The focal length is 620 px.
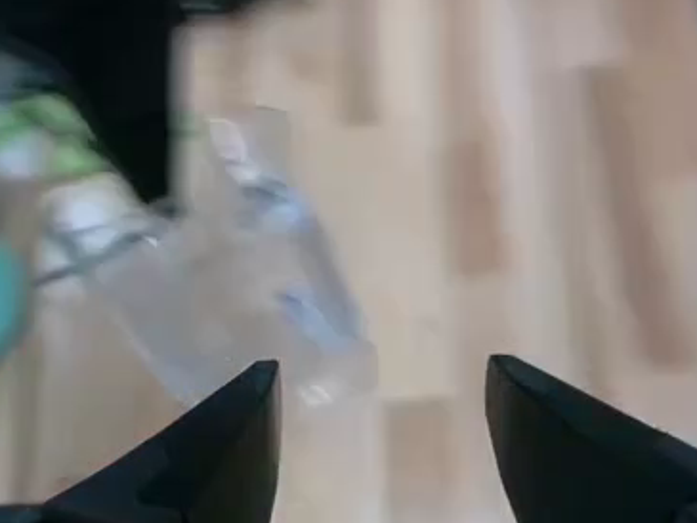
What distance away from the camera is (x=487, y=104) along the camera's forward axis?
0.446 m

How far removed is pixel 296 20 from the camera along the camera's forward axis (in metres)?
0.580

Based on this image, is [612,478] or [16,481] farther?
[16,481]

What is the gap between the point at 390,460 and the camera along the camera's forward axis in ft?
1.226

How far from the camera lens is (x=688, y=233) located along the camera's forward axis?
0.350 m

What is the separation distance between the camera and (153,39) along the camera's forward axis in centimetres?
18.0

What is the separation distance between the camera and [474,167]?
16.92 inches

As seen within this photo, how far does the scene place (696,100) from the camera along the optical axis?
379 millimetres

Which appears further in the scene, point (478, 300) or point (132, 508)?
point (478, 300)

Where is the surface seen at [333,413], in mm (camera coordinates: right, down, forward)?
(-11, 99, 403)

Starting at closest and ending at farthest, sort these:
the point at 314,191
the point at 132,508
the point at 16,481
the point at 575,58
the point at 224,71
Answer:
1. the point at 132,508
2. the point at 16,481
3. the point at 575,58
4. the point at 314,191
5. the point at 224,71

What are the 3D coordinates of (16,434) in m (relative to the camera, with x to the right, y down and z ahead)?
(-0.180, 0.093, 0.323)

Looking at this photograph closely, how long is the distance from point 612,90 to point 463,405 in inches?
8.82

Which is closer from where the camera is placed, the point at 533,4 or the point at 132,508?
the point at 132,508

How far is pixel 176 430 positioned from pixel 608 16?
0.448m

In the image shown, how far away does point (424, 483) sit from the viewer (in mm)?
359

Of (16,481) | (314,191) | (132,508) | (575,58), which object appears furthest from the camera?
(314,191)

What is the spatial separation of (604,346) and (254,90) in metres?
0.376

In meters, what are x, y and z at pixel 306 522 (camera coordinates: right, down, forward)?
(-0.027, 0.163, 0.381)

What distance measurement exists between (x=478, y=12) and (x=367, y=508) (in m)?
0.370

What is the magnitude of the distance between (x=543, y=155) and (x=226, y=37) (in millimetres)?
362

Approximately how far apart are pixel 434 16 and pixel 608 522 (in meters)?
0.490

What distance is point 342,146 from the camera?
49.2 cm
